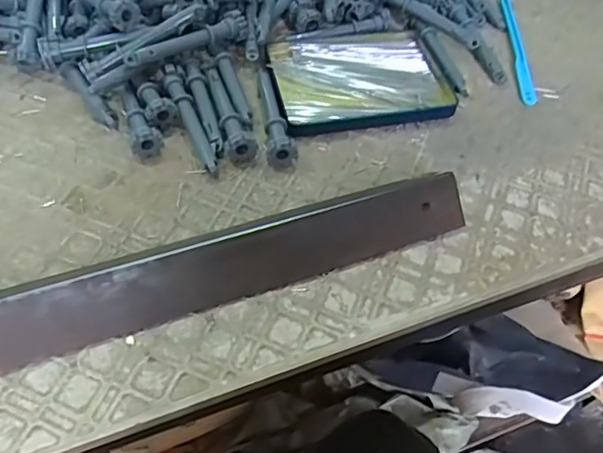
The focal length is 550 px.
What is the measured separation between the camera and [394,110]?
0.41m

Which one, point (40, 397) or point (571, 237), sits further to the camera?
point (571, 237)

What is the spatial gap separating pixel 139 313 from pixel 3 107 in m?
0.20

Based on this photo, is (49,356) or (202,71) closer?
(49,356)

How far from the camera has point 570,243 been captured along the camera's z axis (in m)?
0.34

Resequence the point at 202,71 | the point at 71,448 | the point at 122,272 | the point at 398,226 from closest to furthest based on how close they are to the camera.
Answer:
the point at 71,448 → the point at 122,272 → the point at 398,226 → the point at 202,71

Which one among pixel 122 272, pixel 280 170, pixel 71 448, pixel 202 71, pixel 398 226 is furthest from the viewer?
pixel 202 71

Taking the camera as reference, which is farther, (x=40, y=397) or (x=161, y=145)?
(x=161, y=145)

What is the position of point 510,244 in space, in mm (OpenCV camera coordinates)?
(129, 11, 340)

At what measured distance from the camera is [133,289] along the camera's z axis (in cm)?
28.7

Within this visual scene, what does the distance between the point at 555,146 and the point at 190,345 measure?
0.947 feet

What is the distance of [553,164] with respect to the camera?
38.3 centimetres

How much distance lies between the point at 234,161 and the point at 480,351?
30.80 inches

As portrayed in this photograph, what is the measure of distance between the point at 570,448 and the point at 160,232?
3.148 ft

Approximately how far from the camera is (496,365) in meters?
0.98

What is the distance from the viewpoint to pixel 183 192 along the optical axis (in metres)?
0.35

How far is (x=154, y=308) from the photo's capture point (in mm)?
292

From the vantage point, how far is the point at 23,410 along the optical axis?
26.4 centimetres

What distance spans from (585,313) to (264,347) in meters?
0.74

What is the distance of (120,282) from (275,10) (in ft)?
0.87

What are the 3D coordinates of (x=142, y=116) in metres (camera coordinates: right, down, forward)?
(-0.106, -0.074, 0.369)

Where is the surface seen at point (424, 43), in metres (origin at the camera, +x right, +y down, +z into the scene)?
(0.099, -0.147, 0.444)

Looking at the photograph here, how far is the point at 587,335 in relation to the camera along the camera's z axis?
0.86 meters
